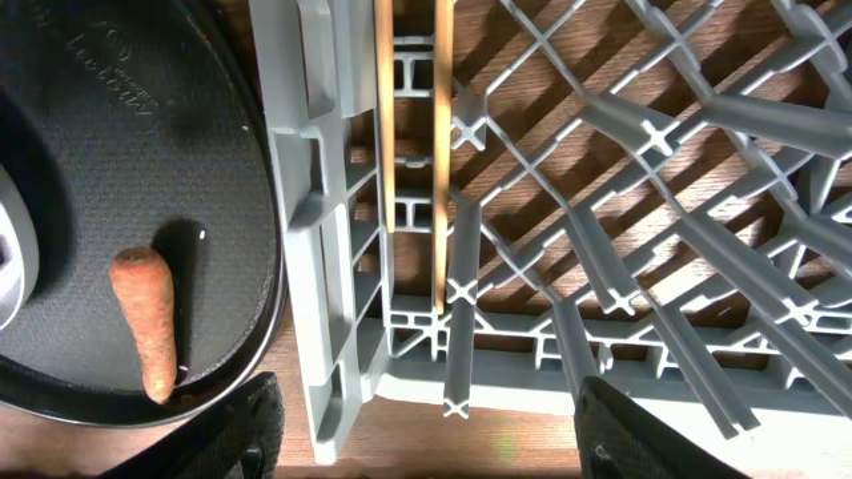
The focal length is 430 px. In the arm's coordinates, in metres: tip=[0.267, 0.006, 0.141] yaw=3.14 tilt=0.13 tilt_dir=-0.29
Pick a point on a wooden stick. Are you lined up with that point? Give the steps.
Wooden stick: at (442, 180)
Spot straight below the gripper: (448, 253)
Error right in the image: about -0.007 m
Error up in the image: about 0.015 m
Image right, in the arm's axes = (cos(yaw), sin(yaw)) = (cos(3.14), sin(3.14)) = (-1.000, 0.002)
Image up, in the arm's axes = (-sin(yaw), cos(yaw)) = (-0.002, -1.000)
Move = error right * image right + error up * image up = -0.007 * (-1.000, 0.002) + 0.015 * (-0.002, -1.000) = (0.007, -0.015) m
Goal = tip + move = (0.267, 0.006) + (0.007, -0.015) = (0.274, -0.009) m
Length of the move = sqrt(0.007^2 + (-0.015)^2) = 0.017 m
Lined up (within 0.02 m)? 0.017 < 0.02, so yes
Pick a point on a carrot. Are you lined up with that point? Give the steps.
Carrot: at (140, 274)
Spot straight below the gripper: (448, 253)
Error right in the image: about -0.181 m
Error up in the image: about -0.046 m
Image right, in the arm's axes = (cos(yaw), sin(yaw)) = (cos(3.14), sin(3.14)) = (-1.000, 0.002)
Image up, in the arm's axes = (-sin(yaw), cos(yaw)) = (-0.002, -1.000)
Move = error right * image right + error up * image up = -0.181 * (-1.000, 0.002) + (-0.046) * (-0.002, -1.000) = (0.181, 0.046) m
Goal = tip + move = (0.267, 0.006) + (0.181, 0.046) = (0.448, 0.052) m
Length of the move = sqrt(0.181^2 + 0.046^2) = 0.187 m
Lined up (within 0.02 m)? 0.187 >= 0.02, so no
